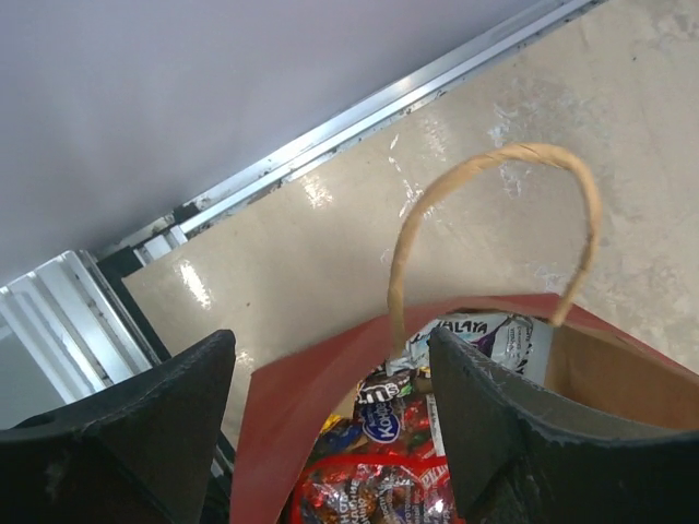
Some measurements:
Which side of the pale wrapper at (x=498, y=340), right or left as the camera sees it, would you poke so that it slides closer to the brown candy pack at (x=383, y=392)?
right
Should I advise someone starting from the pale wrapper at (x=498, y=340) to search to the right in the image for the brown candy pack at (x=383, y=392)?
no
